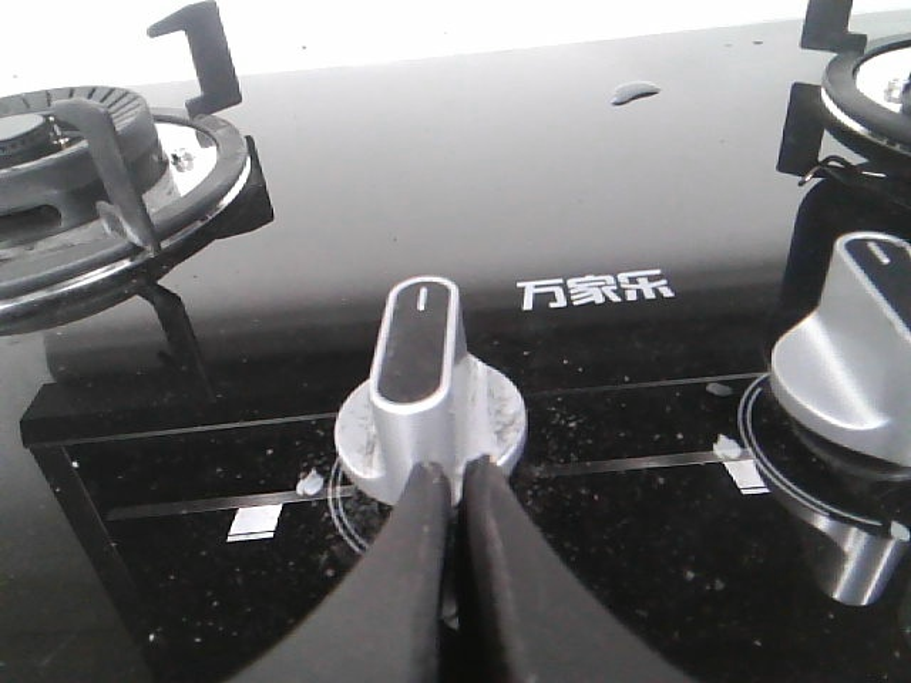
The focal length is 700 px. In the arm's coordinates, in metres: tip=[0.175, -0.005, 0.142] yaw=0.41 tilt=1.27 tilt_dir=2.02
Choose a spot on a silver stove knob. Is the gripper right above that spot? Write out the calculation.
Silver stove knob: pixel (423, 386)
Spot straight below the gripper: (471, 620)
Error right in the picture ~ -0.005 m
Error up in the picture ~ 0.021 m
Picture right, in the arm's axes = (cos(yaw), sin(yaw)) = (cos(0.41), sin(0.41)) = (0.917, 0.399)
Picture up, in the arm's axes = (-sin(yaw), cos(yaw)) = (-0.399, 0.917)
Move = error right * picture right + error up * picture up = -0.005 * (0.917, 0.399) + 0.021 * (-0.399, 0.917) = (-0.013, 0.017) m
New position = tip + move = (0.175, -0.005) + (-0.013, 0.017) = (0.162, 0.012) m
Distance to move = sqrt((-0.013)**2 + 0.017**2) = 0.021 m
Lined up (within 0.02 m)? 0.021 >= 0.02, so no
